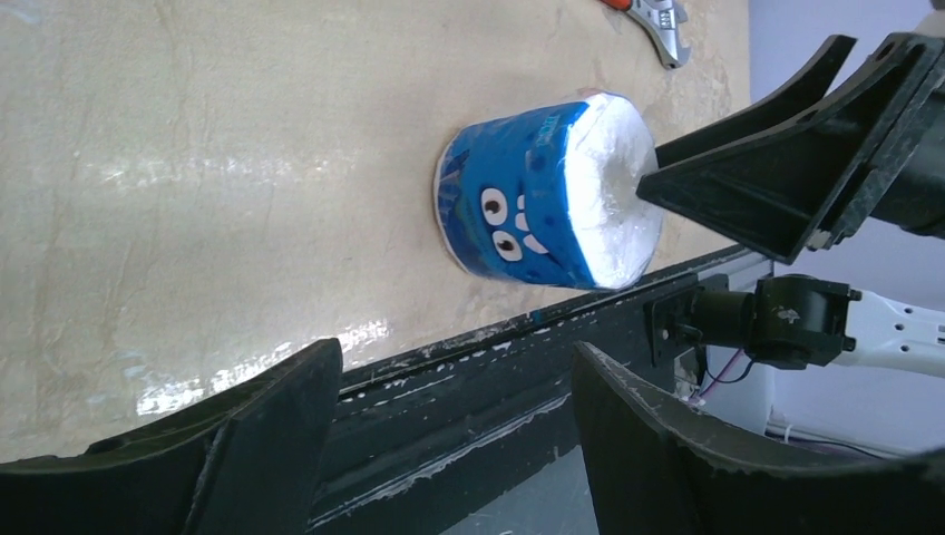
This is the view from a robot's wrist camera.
[request] How far in the gripper's pointing direction does the roll lie beyond the fingertips?
[reply] Roughly 4.0 in.
[request] State the lateral offset of the roll with respect to the gripper tips.
[reply] Around 1.7 in right.
